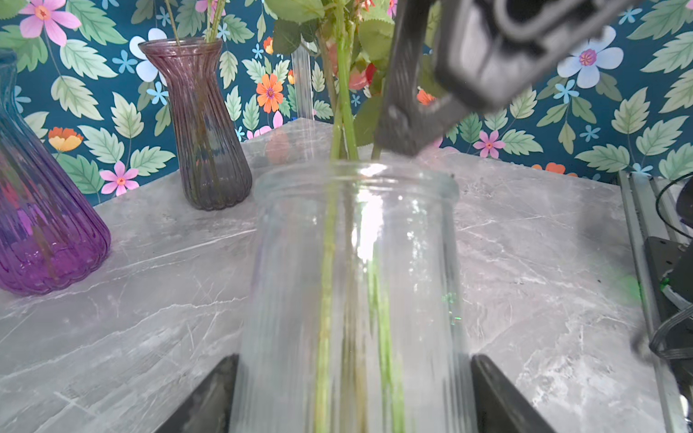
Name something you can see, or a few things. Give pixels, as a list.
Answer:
- clear vase (354, 302)

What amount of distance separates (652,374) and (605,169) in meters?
0.422

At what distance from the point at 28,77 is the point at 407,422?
2.032 ft

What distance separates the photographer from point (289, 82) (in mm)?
810

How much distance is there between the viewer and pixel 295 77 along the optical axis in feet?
2.684

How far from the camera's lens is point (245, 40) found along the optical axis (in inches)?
26.52

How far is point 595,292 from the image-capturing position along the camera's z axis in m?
0.326

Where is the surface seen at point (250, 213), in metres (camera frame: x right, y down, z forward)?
(-0.144, -0.006, 0.469)

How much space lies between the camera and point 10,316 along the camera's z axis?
0.334 metres

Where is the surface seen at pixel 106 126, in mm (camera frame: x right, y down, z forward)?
(-397, -141, 518)

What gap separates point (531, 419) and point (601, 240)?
43.6 centimetres

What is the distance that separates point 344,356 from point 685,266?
0.398 m

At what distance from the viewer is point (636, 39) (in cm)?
44.8

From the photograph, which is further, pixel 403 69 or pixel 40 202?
pixel 40 202

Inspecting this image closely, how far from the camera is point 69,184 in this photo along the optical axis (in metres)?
0.353

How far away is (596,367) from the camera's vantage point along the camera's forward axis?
26.4cm

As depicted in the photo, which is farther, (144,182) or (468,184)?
(144,182)

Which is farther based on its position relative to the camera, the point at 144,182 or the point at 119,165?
the point at 144,182
